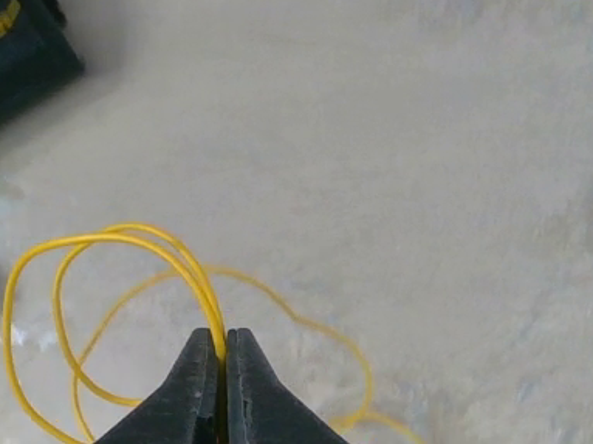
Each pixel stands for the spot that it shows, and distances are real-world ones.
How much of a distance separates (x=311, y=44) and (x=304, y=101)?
1.35 inches

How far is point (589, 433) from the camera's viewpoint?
1.031 feet

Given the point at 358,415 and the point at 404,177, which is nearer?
the point at 358,415

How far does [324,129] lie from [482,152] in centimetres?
8.2

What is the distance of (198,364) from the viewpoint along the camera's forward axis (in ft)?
0.378

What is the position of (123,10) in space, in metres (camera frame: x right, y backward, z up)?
(-0.106, -0.410, 0.129)

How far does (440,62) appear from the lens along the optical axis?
37.2cm

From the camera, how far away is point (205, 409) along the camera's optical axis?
94 mm

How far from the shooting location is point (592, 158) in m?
0.348

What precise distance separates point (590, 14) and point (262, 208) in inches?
7.68

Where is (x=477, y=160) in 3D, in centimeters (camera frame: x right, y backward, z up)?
(9.1, -35.6, 3.1)

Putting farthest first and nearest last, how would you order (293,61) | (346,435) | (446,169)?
(293,61), (446,169), (346,435)

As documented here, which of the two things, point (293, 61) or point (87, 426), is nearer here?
point (87, 426)

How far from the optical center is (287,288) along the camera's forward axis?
1.151 feet

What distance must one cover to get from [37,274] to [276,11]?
0.203 m

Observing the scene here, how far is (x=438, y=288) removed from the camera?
13.41 inches

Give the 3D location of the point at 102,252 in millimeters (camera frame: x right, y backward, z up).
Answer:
(-109, -370, -17)

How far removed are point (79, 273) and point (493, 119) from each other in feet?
0.774

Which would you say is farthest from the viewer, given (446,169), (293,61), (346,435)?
(293,61)

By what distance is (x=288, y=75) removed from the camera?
1.255 feet

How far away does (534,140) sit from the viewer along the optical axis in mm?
354

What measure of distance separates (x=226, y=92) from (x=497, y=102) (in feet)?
0.475

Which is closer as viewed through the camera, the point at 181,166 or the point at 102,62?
the point at 181,166
